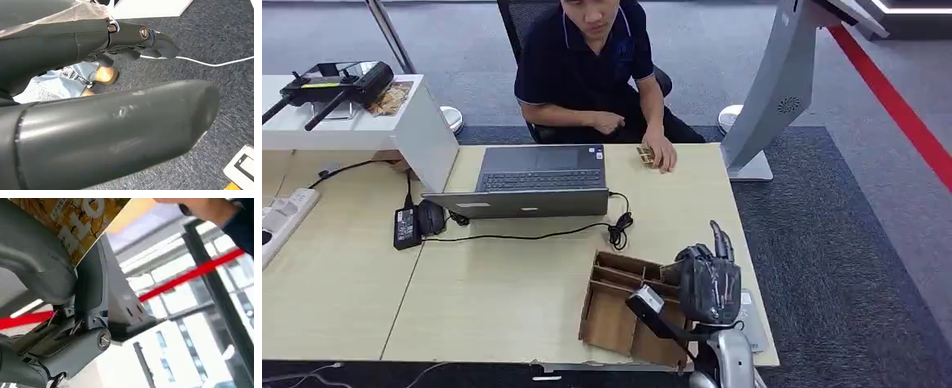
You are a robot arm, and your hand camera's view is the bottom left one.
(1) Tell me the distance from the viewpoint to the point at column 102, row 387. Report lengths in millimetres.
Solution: It's 3828 millimetres away.
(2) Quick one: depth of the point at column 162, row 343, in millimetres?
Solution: Close to 4900 millimetres.
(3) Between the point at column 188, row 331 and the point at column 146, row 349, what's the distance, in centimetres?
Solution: It comes to 86.8 centimetres.
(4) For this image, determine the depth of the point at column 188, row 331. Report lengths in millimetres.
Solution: I'd say 4687 millimetres.
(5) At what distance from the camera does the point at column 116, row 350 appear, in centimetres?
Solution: I'd estimate 438.7 centimetres.
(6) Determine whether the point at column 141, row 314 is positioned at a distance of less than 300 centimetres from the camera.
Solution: Yes.
